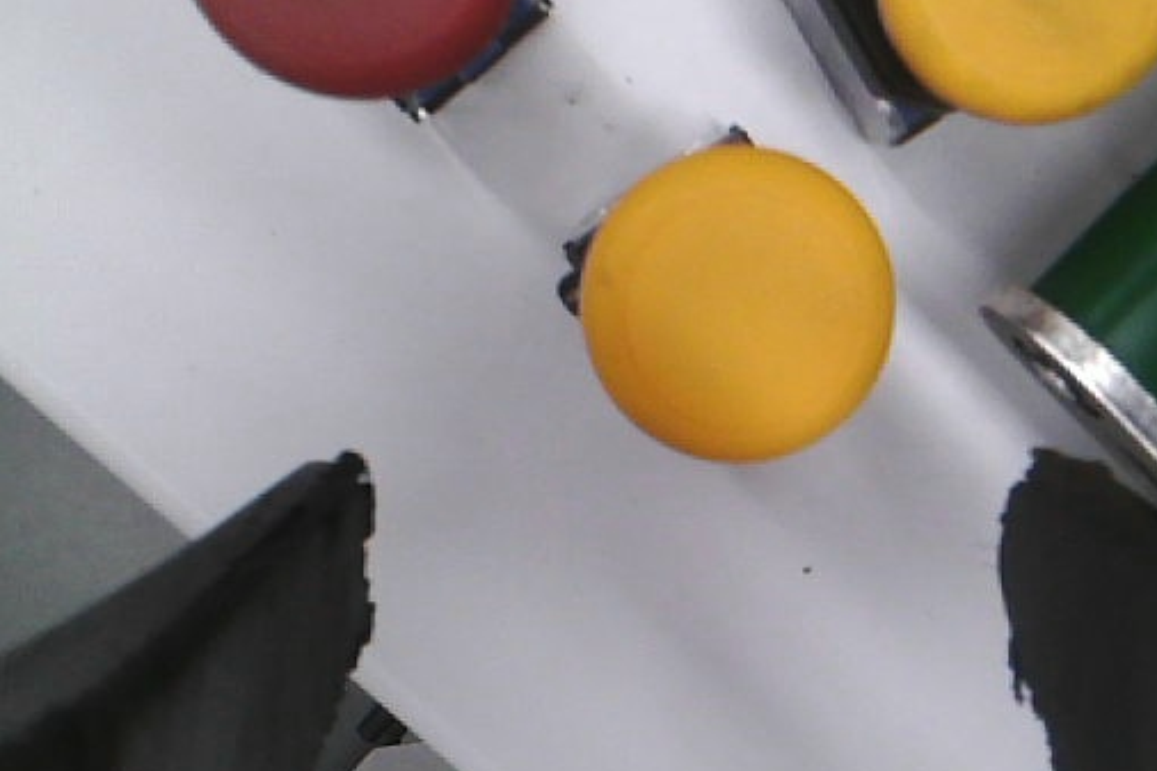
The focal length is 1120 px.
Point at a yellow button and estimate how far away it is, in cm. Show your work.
Position in the image: (735, 280)
Edge pixels: (737, 147), (737, 460)
Size in the image = 460 - 147 = 313 px
Actual size ~ 3.8 cm
Distance = focal length * actual size / size in the image = 1120 * 3.8 / 313 = 13.6 cm
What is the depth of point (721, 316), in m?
0.133
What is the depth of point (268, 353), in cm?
20.4
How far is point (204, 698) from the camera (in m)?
0.082
